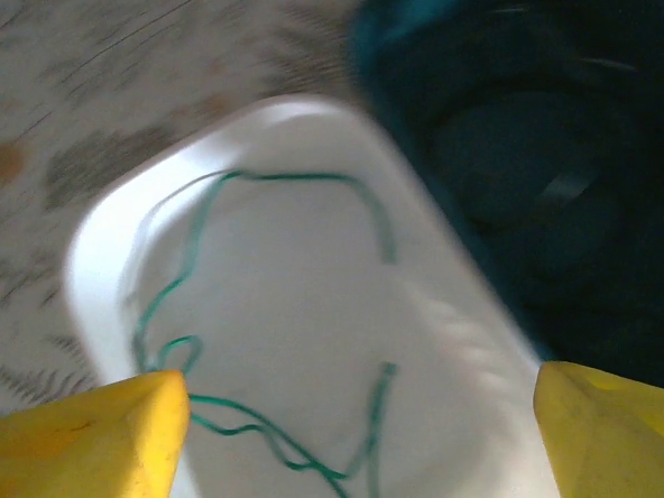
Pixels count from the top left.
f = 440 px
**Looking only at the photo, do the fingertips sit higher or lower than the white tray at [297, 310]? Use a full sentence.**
In the photo, the fingertips appear lower than the white tray at [297, 310].

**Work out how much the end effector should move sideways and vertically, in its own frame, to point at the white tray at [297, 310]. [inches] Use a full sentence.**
To line the gripper up with the white tray at [297, 310] in its own frame, it should move 1.3 inches left and 3.1 inches down.

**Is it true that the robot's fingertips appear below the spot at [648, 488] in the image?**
No.

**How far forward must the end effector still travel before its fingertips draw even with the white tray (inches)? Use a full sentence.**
Measured along the approach axis, the fingertips are short of the white tray by 5.4 inches.

